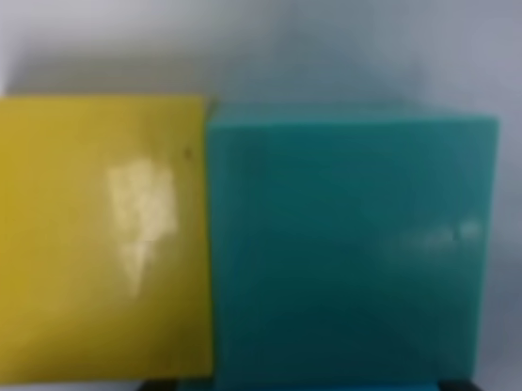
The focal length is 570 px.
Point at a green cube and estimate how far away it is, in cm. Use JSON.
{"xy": [347, 244], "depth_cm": 8.3}
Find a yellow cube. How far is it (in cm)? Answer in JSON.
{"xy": [89, 240], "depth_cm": 8.1}
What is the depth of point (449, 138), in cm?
8.0
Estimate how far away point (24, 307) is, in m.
0.083
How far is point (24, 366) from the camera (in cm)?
8.6
